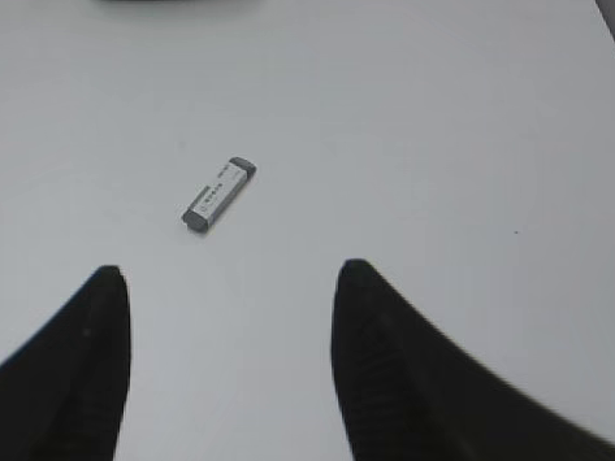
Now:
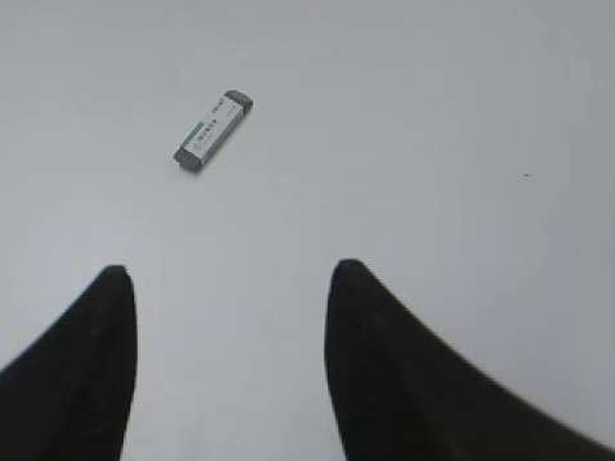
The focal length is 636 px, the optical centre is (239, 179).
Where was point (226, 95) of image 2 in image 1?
[231, 161]
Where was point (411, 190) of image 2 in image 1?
[407, 248]
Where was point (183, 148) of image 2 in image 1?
[191, 210]
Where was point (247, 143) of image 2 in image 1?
[251, 206]
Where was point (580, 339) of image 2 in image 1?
[577, 391]
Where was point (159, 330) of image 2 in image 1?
[165, 384]
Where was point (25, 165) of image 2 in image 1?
[41, 228]
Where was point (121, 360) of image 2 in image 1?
on the gripper
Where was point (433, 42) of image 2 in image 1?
[424, 112]
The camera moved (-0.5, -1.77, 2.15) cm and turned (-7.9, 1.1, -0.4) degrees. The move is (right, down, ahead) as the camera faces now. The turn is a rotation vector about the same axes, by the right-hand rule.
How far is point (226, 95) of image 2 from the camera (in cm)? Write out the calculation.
In image 1: (231, 161)
Lens distortion: small
With the camera's turn undone = (231, 161) rotated by (7.9, -1.1, 0.4) degrees = (219, 72)
Parallax in y = 72 − 95 = -23 px
Pixels from centre = 72 − 179 = -107 px
Depth = (focal length × move down − pixels from centre × move ahead) / parallax = (636 × (-1.77) − (-107) × 2.15) / (-23) = (-1125.72 − (-230.05)) / (-23) = -895.67 / (-23) = 38.9 cm
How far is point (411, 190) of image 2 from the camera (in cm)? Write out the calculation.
In image 1: (407, 248)
Lens distortion: small
With the camera's turn undone = (407, 248) rotated by (7.9, -1.1, 0.4) degrees = (393, 161)
Parallax in y = 161 − 190 = -29 px
Pixels from centre = 161 − 179 = -18 px
Depth = (focal length × move down − pixels from centre × move ahead) / parallax = (636 × (-1.77) − (-18) × 2.15) / (-29) = (-1125.72 − (-38.7)) / (-29) = -1087.02 / (-29) = 37.5 cm
